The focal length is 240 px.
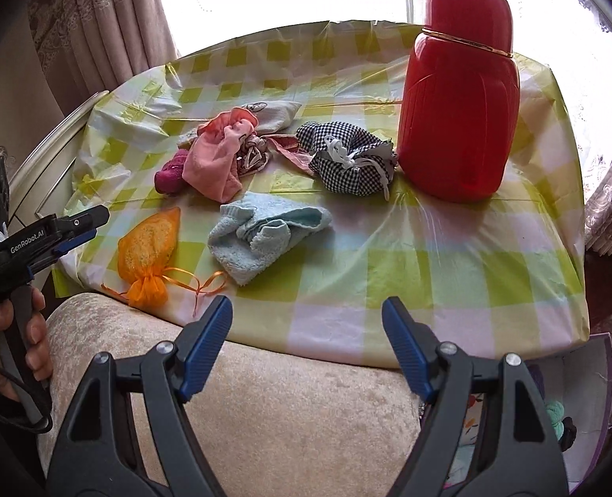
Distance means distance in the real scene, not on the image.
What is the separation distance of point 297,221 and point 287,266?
4.2 centimetres

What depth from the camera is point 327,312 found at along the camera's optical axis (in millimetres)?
189

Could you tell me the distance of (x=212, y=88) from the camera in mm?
484

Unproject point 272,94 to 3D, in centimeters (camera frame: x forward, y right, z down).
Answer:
(46.3, -7.6, -34.2)

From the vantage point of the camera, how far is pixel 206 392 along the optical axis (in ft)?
0.389

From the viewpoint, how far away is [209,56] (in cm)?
45.9

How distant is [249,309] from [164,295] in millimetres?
88

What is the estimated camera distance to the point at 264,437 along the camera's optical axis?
0.100 metres

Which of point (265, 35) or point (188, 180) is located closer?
point (188, 180)

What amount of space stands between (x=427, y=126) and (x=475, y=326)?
0.181m

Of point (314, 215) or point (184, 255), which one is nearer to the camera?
point (314, 215)

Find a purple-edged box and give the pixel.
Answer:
[573, 416]

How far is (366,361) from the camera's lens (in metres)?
0.163

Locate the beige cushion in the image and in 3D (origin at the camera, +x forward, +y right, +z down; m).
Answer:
(284, 416), at (0.112, -0.012, 0.094)

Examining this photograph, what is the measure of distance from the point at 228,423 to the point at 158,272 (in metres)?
0.172

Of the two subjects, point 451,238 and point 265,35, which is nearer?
point 451,238

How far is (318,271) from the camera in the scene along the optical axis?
21.2cm

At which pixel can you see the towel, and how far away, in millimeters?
[264, 230], 195 millimeters

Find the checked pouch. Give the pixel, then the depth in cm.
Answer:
(348, 163), 21.1 cm

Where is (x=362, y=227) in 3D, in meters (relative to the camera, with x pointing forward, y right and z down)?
(0.231, 0.055, -0.020)

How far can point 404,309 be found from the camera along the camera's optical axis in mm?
100

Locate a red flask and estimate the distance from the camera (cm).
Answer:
(458,96), 14.1 cm
